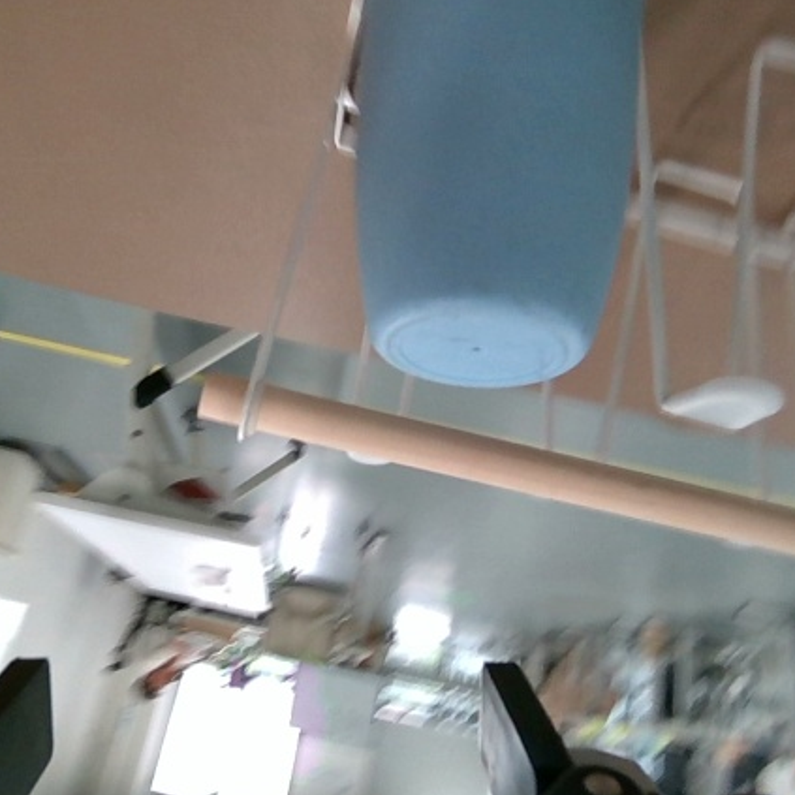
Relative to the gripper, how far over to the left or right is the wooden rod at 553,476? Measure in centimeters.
right by 8.0
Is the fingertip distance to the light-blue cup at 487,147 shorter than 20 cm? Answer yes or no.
yes
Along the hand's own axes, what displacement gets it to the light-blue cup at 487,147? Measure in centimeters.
right by 4.8, up by 11.7, forward by 0.6
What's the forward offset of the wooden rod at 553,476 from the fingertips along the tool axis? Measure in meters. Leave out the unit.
0.052
